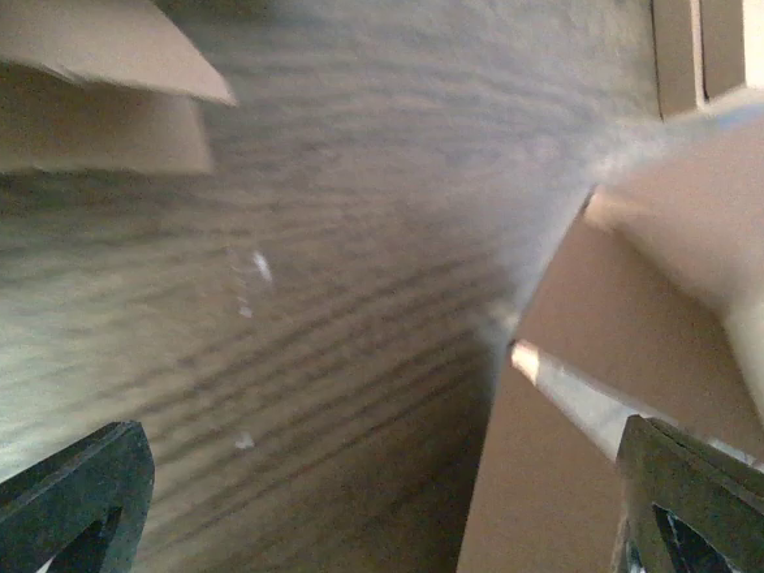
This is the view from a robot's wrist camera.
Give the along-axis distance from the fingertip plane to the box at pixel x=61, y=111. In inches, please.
2.0 inches
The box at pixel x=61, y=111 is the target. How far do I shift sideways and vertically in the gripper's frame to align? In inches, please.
left 3.0 inches, up 2.1 inches
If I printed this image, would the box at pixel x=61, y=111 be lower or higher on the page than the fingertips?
higher
